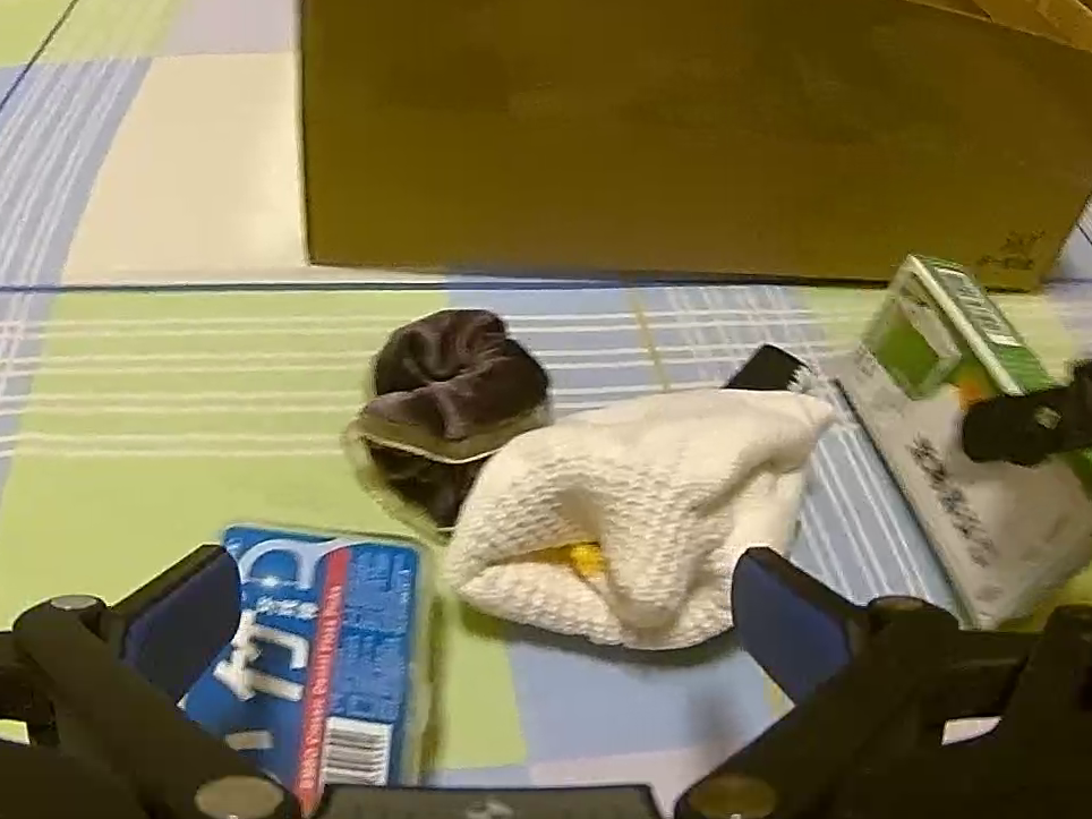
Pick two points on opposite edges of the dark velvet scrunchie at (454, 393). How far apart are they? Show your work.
Physical span: about 6.0 cm
Edges: (372, 486), (508, 334)
Apparent span = sqrt((508 - 372)^2 + (486 - 334)^2) = 204 px
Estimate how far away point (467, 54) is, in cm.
24.3
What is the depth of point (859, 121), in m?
0.269
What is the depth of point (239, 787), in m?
0.062
